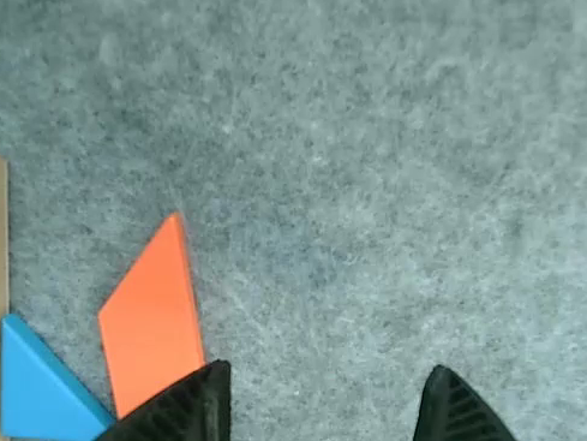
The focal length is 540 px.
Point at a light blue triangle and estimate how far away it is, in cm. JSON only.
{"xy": [40, 389], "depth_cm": 15.0}
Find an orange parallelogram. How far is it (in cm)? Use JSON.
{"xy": [151, 323], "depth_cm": 14.7}
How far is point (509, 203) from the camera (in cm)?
14.9
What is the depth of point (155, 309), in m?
0.146
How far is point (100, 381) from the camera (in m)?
0.158
